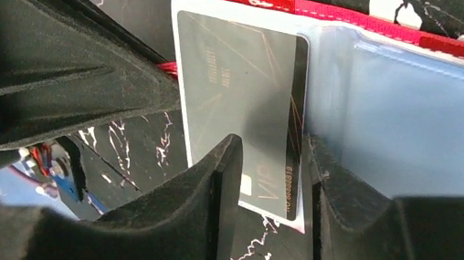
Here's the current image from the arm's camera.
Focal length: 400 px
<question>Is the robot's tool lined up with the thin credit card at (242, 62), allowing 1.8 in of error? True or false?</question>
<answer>true</answer>
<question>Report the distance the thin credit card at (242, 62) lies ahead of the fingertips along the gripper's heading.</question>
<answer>approx. 0.020 m</answer>
